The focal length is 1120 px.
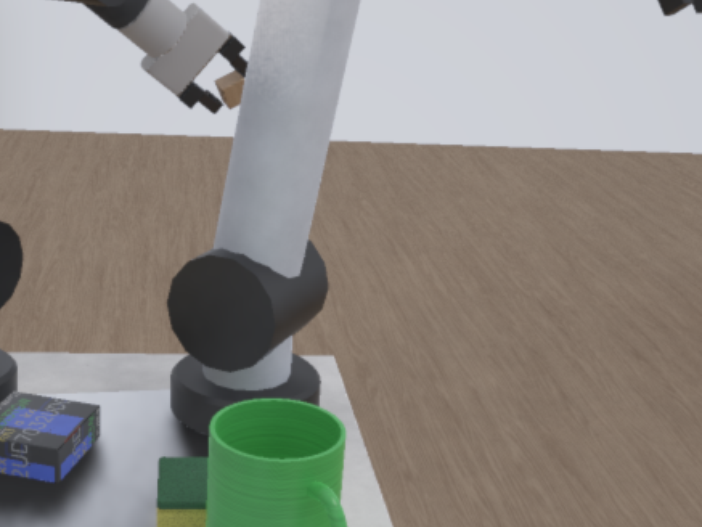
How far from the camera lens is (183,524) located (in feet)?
2.480

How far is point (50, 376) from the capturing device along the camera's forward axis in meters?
0.998

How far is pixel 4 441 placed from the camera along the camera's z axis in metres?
0.818

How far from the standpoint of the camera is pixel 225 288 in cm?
87.4

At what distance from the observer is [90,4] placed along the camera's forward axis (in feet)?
3.541

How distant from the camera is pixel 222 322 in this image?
2.898ft

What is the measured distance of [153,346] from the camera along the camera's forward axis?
275.7 centimetres

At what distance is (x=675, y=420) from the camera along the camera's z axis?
2.589 meters

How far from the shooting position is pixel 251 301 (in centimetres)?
86.8
